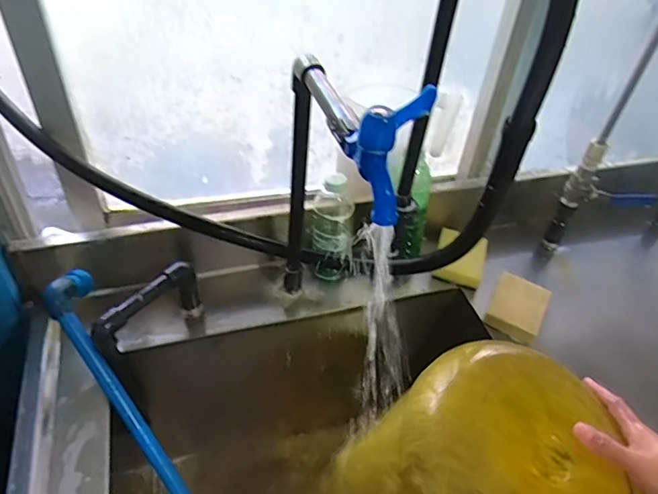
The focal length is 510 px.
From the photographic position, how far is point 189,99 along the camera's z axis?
29.19 inches

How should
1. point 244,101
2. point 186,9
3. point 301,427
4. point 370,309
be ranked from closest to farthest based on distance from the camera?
point 370,309 → point 186,9 → point 244,101 → point 301,427

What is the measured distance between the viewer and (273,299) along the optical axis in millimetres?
790

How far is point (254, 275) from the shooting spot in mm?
807

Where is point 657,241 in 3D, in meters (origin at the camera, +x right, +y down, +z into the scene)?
(0.614, -0.009, 0.944)

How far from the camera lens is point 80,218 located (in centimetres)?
80.5

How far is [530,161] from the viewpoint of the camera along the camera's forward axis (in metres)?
1.01

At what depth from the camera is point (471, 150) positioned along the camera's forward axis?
36.54 inches

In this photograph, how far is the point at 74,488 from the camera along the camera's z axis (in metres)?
0.55

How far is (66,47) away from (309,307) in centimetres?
48.6

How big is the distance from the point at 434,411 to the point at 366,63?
534 millimetres

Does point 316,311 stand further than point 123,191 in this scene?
Yes

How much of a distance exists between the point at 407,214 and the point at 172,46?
394 millimetres

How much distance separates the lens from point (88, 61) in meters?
0.67

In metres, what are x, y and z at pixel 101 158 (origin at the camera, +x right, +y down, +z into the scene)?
(-0.345, -0.135, 0.765)

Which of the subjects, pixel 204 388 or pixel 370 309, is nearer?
pixel 370 309

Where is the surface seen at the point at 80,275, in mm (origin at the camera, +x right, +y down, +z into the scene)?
(-320, 37, 650)

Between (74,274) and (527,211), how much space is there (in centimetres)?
74.2

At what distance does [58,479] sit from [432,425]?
16.40 inches

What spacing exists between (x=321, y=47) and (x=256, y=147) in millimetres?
189

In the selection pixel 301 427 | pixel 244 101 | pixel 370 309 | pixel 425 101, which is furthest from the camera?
pixel 301 427

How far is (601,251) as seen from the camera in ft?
3.21

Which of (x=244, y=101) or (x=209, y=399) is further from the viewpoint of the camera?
(x=209, y=399)
